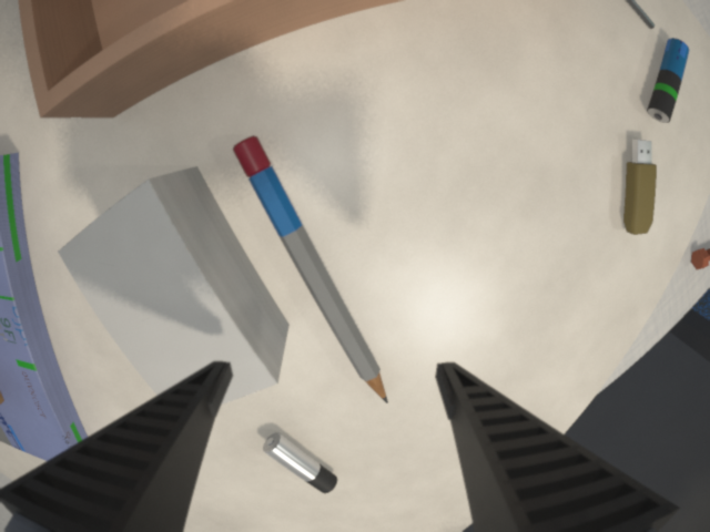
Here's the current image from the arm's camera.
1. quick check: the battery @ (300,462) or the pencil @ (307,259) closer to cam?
It's the pencil.
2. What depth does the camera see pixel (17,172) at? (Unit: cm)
It's roughly 12.2cm from the lens.
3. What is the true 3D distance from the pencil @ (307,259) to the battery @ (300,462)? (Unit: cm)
My estimate is 11.8cm.
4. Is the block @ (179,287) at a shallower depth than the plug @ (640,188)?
yes
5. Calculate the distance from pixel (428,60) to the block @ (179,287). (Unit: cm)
~12.5cm
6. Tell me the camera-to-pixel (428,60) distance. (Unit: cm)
It's about 12.6cm away.
